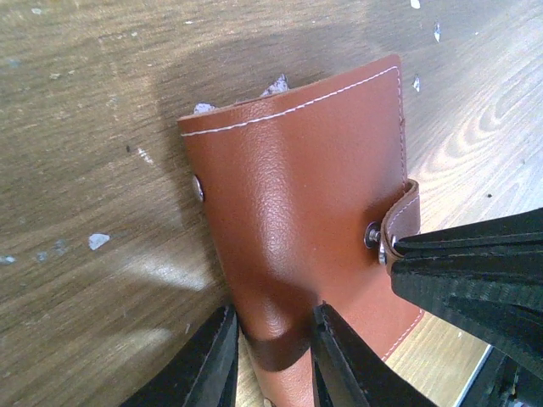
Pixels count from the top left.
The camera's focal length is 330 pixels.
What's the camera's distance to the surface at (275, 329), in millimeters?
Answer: roughly 89 millimeters
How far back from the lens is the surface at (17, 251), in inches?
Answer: roughly 2.5 inches
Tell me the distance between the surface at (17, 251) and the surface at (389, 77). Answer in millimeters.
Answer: roughly 103 millimeters
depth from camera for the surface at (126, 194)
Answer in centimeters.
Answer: roughly 7.4 centimeters
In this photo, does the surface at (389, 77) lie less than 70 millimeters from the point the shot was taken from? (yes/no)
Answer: no
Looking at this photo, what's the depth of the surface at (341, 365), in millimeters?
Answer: roughly 64 millimeters
